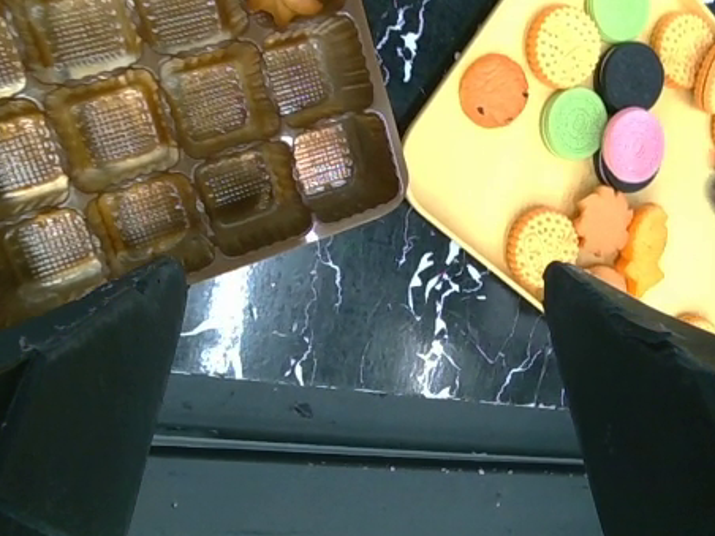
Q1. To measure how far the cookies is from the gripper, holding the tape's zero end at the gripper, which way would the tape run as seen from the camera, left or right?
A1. Right.

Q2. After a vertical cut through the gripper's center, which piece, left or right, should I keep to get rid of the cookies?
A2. Left.

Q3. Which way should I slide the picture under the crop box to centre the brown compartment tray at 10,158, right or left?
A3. Right.

